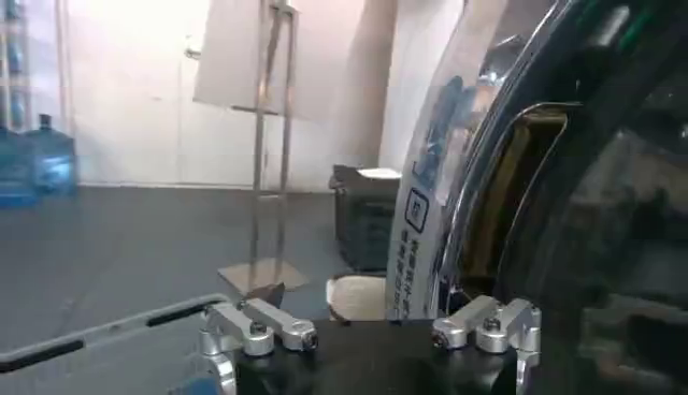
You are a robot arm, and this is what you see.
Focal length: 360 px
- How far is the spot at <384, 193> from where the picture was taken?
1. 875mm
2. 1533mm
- 2.
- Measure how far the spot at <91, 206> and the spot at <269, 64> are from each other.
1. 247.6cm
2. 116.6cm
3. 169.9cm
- 3.
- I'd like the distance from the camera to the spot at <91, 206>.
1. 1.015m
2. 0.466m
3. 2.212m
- 3.
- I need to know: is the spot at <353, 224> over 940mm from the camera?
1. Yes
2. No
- 1.
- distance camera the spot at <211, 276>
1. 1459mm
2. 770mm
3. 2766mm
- 1.
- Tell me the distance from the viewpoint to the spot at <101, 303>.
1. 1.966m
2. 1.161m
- 2.
